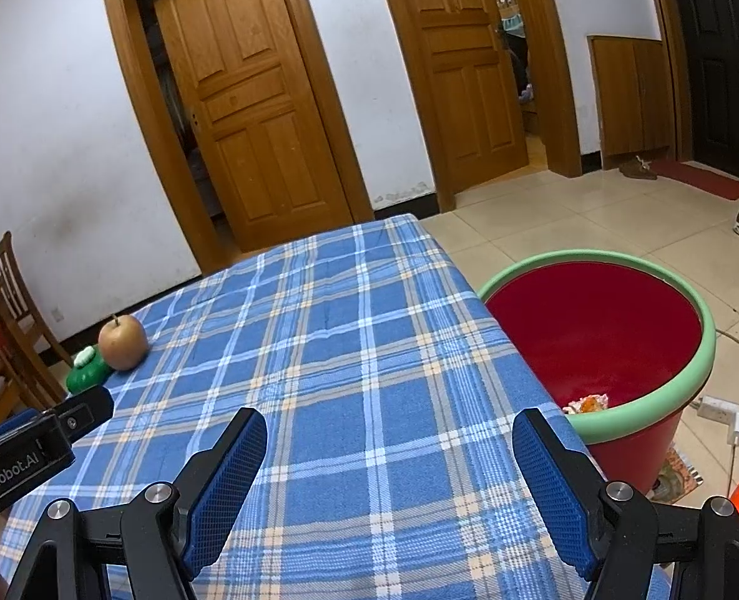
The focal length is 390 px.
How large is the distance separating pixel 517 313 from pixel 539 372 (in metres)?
0.10

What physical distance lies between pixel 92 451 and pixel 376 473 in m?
0.31

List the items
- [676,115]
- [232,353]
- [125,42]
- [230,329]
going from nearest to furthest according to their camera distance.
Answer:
1. [232,353]
2. [230,329]
3. [125,42]
4. [676,115]

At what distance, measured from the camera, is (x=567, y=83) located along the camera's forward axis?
1.78 metres

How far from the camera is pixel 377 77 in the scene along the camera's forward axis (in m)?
1.66

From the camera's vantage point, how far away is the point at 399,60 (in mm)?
1632

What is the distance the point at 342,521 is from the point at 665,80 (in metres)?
3.02

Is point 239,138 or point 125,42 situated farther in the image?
point 239,138

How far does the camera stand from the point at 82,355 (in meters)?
0.42

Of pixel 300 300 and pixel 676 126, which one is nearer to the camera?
pixel 300 300

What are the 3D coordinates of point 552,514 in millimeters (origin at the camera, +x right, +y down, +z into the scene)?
(44, 53, 76)

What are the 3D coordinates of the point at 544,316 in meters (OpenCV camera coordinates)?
(0.204, 0.019, 0.419)

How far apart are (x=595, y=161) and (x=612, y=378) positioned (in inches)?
87.34

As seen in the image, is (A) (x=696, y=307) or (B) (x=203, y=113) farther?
(B) (x=203, y=113)

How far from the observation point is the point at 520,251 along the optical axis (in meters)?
1.50

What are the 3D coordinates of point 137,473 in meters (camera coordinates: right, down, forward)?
(-0.202, 0.145, 0.263)

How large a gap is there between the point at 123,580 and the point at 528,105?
11.101ft

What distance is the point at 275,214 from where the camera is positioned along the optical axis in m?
2.25

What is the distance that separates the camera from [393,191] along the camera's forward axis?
1.97 m

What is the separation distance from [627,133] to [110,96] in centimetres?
303.5

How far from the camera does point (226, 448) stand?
0.297 ft

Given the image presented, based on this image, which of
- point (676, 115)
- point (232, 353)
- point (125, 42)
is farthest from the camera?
point (676, 115)

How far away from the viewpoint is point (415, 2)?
1.68 m
